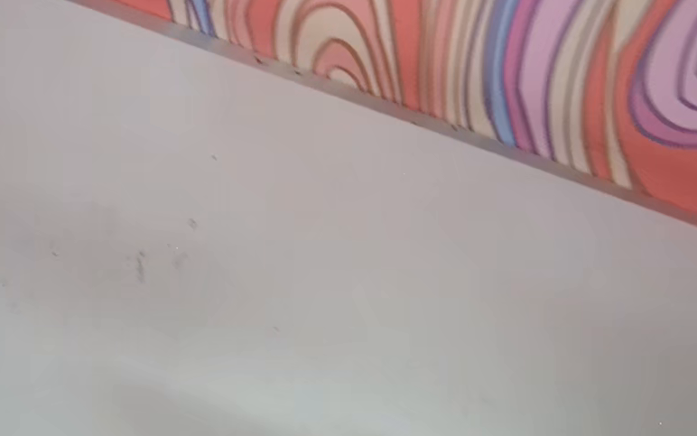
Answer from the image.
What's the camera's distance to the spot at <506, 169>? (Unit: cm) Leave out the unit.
58.7
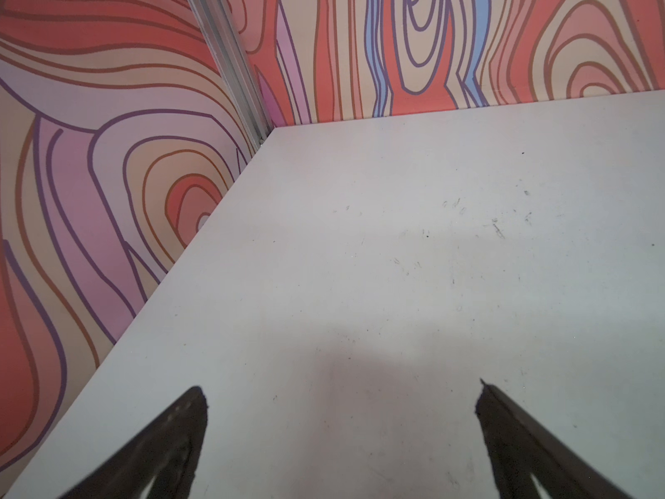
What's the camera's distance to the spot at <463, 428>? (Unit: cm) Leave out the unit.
15.0
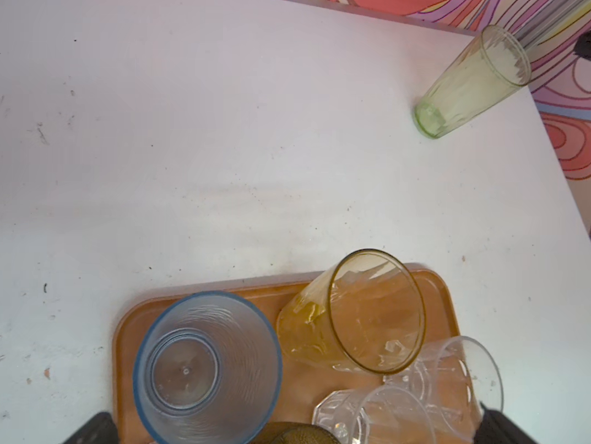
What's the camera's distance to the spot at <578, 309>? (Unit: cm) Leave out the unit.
57.4
